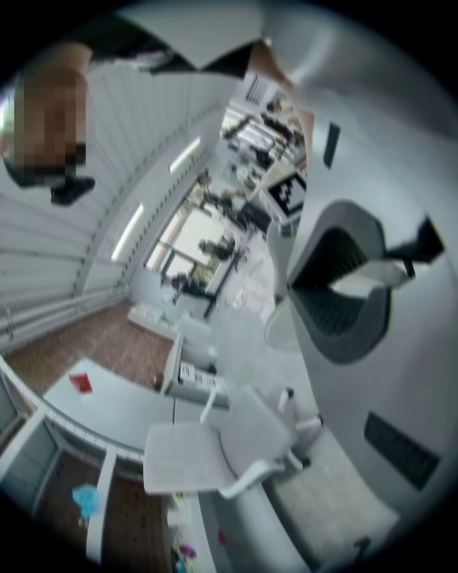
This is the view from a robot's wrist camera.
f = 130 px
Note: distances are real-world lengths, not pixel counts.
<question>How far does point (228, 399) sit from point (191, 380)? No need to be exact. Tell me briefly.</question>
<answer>approx 51 centimetres</answer>
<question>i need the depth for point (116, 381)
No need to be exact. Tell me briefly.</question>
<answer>73 centimetres, roughly.</answer>
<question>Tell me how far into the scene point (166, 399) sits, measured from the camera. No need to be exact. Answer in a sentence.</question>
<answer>I'd say 86 centimetres.</answer>
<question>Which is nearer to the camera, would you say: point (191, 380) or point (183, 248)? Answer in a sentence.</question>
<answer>The closer one is point (191, 380).</answer>
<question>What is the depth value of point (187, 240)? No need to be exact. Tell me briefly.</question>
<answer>About 403 centimetres from the camera.</answer>
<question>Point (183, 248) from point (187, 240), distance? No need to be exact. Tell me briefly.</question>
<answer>Roughly 26 centimetres.</answer>
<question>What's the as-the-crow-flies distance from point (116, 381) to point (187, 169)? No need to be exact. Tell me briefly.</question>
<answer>roughly 539 centimetres</answer>
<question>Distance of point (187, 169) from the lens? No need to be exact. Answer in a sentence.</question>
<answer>It's roughly 348 centimetres from the lens.</answer>
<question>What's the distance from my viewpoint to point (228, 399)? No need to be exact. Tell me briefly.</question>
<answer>Estimated at 131 centimetres.</answer>
